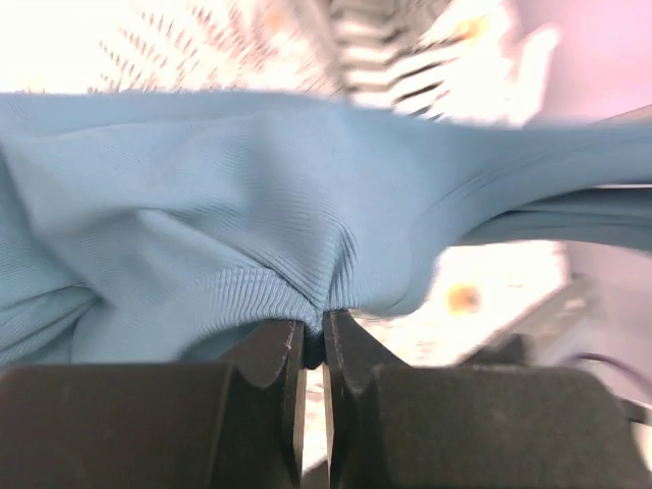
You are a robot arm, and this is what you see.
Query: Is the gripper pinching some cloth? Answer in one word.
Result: Yes
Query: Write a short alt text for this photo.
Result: A gripper holding a folded blue-grey cloth.
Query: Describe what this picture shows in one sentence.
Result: A dark two-fingered gripper pinches a piece of blue-grey cloth above a blurry, light-coloured patterned background.
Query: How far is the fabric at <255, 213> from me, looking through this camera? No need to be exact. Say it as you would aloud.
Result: sixteen centimetres
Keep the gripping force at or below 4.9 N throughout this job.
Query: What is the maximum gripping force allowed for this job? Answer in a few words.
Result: 4.9 N
